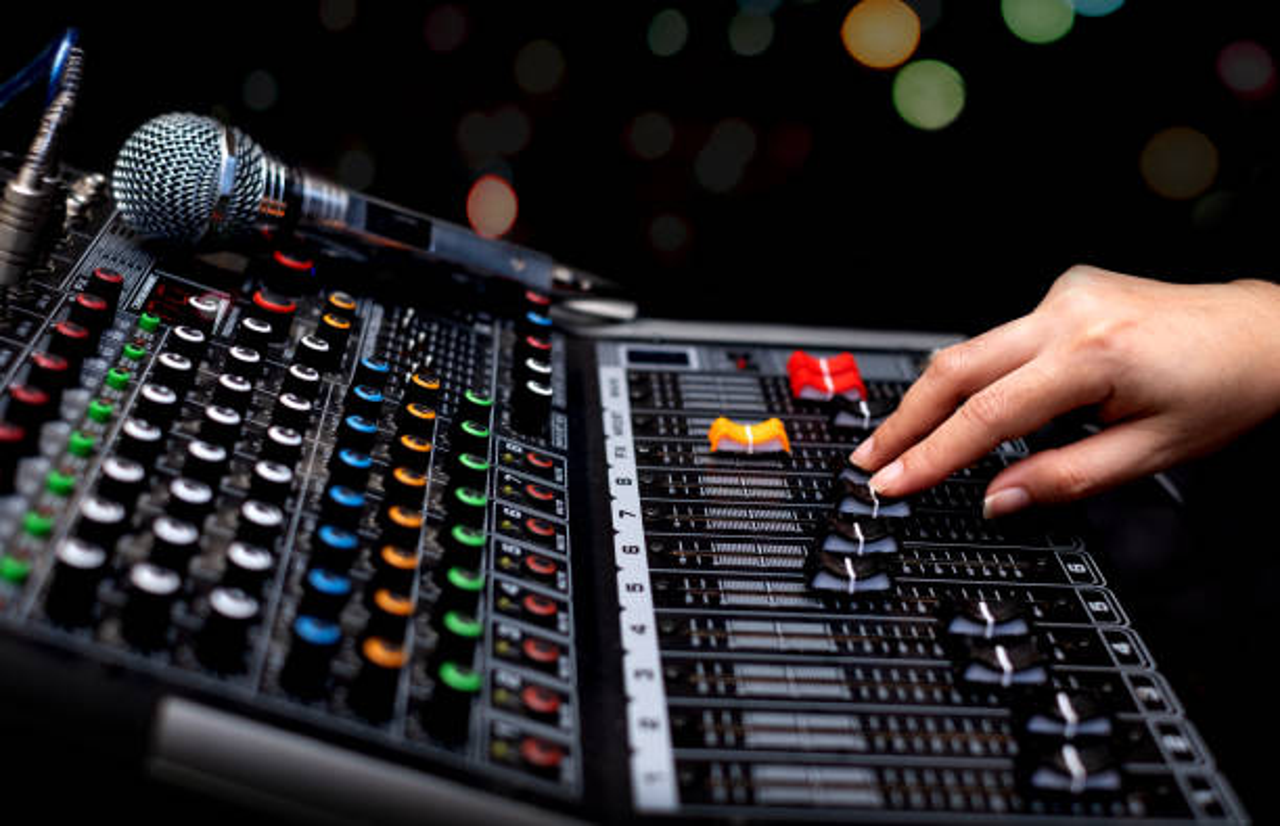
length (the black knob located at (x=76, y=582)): 1.9 centimeters
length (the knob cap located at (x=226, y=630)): 1.9 centimeters
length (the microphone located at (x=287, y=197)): 15.2 centimeters
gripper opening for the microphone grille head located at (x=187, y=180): 4.4 centimeters
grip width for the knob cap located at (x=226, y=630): 1.0 centimeters
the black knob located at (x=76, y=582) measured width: 1.0 centimeters
